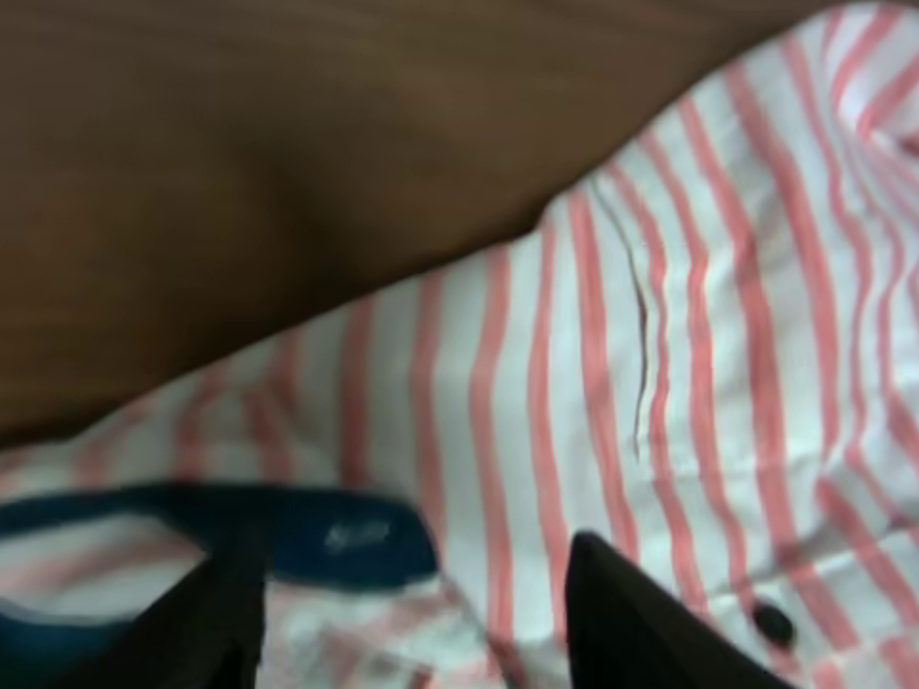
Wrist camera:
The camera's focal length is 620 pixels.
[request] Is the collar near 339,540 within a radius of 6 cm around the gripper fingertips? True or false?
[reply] false
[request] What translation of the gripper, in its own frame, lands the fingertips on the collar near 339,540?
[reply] left by 1.6 cm, then down by 5.2 cm, then forward by 6.0 cm
